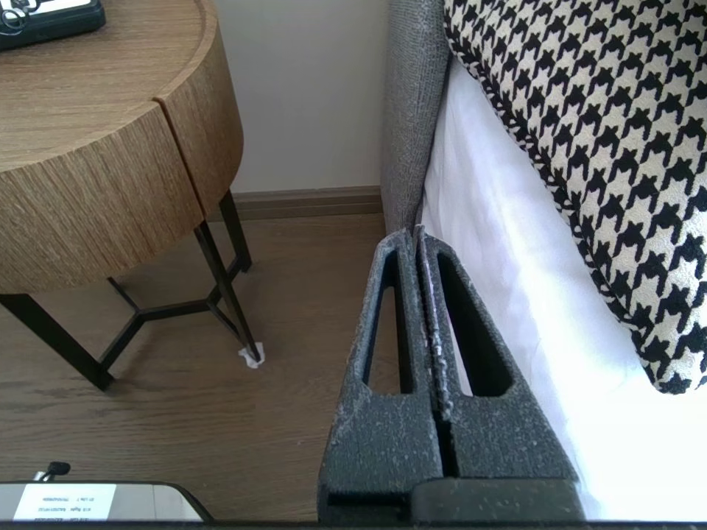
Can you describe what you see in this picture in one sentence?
A closed dark gripper points toward the gap between a round wooden side table and a bed with white bedding and a black-and-cream houndstooth pillow.
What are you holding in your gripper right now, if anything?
My gripper is closed and doesn't appear to be holding anything.
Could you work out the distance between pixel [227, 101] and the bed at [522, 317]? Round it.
It comes to 40 cm.
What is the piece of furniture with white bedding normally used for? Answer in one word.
Sleeping
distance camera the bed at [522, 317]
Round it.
Roughly 31 cm.
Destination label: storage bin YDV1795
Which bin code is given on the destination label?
Bin YDV1795
